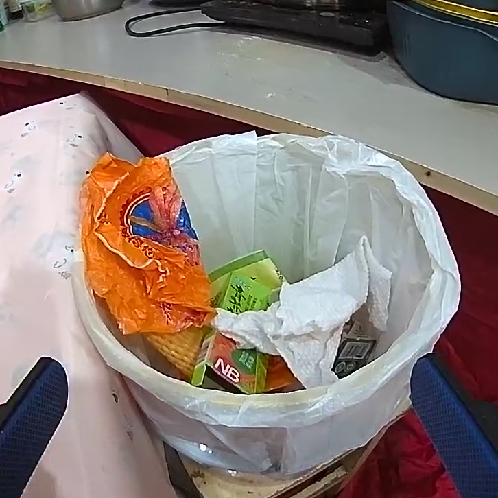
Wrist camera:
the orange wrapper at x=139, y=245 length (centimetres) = 12.7
